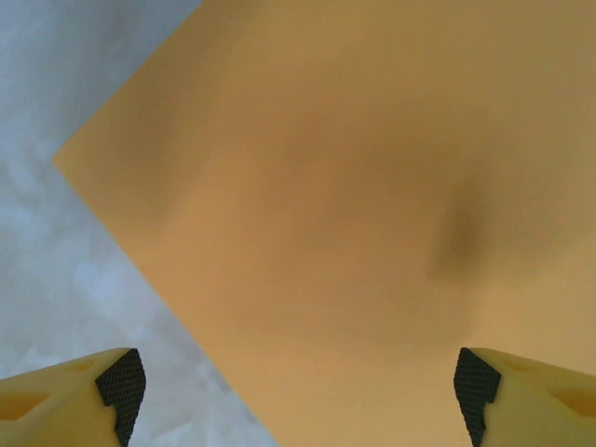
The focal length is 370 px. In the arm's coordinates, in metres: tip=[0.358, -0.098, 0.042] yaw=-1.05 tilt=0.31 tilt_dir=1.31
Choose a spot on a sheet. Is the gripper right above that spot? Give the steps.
Sheet: at (354, 186)
Where the gripper would land: (321, 308)
Offset right in the picture ≈ 0.009 m
Offset up in the picture ≈ 0.042 m
Picture right, in the arm's axes = (cos(yaw), sin(yaw)) = (cos(-1.05), sin(-1.05)) = (0.498, -0.867)
Picture up, in the arm's axes = (-sin(yaw), cos(yaw)) = (0.867, 0.498)
Move = offset right * picture right + offset up * picture up = 0.009 * (0.498, -0.867) + 0.042 * (0.867, 0.498) = (0.041, 0.013) m
New position = tip + move = (0.358, -0.098) + (0.041, 0.013) = (0.399, -0.085) m
Length of the move = sqrt(0.041^2 + 0.013^2) = 0.043 m
Lined up (within 0.02 m)? 0.043 >= 0.02, so no
